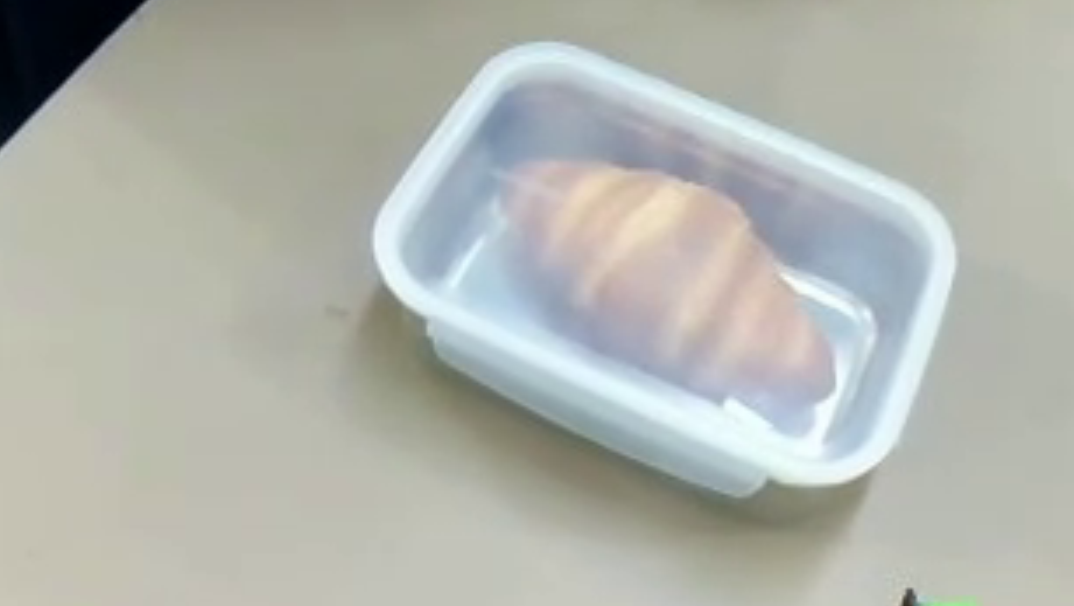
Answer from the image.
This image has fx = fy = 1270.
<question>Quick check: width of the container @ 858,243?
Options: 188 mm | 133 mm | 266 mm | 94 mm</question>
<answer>133 mm</answer>
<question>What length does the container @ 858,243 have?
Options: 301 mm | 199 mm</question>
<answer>199 mm</answer>
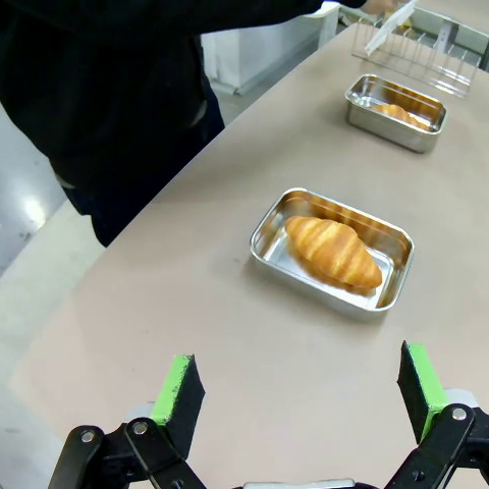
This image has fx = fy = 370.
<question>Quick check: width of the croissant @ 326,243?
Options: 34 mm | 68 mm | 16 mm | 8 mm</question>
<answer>68 mm</answer>
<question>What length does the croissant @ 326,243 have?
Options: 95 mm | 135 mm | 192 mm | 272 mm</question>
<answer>135 mm</answer>
